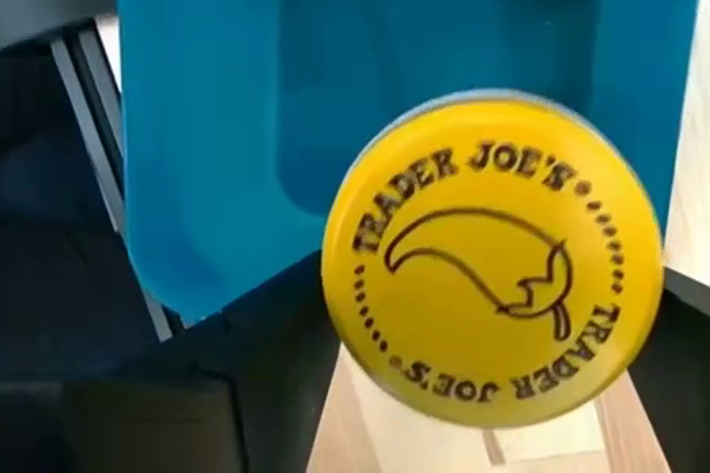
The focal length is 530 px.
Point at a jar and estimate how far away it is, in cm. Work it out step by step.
Pixel: (491, 271)
Endpoints: (371, 142), (611, 382)
Apparent size = sqrt((611 - 371)^2 + (382 - 142)^2) = 339 px
Real size: about 4.8 cm
Depth = focal length * real size / apparent size = 530 * 4.8 / 339 = 7.5 cm
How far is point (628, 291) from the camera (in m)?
0.07
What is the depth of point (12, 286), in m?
0.45
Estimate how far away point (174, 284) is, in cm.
13.4
